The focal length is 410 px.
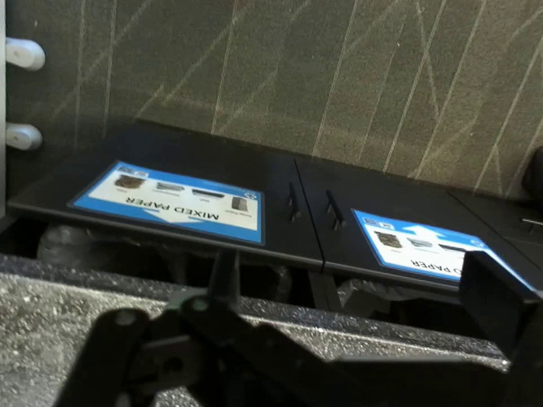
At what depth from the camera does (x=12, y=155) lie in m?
1.256

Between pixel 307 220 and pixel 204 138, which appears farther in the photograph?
pixel 204 138

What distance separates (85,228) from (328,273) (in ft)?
1.180

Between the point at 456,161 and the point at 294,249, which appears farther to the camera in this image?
the point at 456,161

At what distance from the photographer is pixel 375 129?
1233 millimetres

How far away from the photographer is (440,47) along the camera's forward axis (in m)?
1.149

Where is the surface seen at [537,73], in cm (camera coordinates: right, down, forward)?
(75.7, -37.0, 118.2)

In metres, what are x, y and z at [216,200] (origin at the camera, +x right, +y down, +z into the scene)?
(-0.097, -0.004, 0.735)

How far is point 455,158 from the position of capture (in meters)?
1.273

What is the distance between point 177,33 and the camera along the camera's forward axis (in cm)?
112.9

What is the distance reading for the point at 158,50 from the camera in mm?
1146

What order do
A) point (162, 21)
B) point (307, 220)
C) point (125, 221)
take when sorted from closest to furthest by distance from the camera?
point (125, 221), point (307, 220), point (162, 21)

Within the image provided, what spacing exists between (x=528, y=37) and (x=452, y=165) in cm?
39.6

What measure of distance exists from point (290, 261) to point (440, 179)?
863 mm

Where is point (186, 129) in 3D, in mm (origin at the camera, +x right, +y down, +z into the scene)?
(-250, -220, 1230)

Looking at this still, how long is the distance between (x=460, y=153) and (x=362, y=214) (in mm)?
593

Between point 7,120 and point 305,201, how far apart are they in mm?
945

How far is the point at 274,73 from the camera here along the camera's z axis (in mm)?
1170

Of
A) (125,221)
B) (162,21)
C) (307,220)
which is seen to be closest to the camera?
(125,221)

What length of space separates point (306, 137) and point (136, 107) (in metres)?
0.504

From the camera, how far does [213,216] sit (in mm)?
671

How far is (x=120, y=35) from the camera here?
1.130 m
